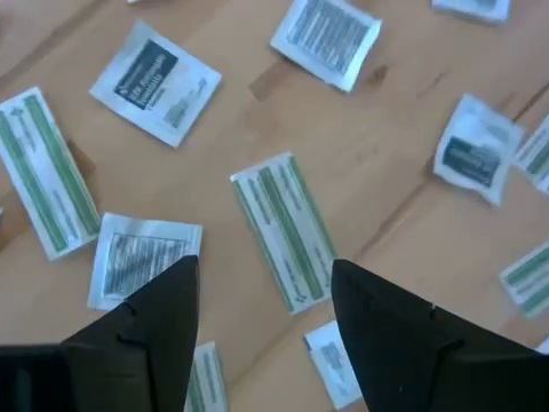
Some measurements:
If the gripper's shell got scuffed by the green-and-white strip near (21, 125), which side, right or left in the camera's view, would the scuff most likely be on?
Left.
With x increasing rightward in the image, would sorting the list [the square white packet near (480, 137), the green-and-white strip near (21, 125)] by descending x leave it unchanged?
Yes.
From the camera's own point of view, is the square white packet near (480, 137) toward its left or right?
Right.
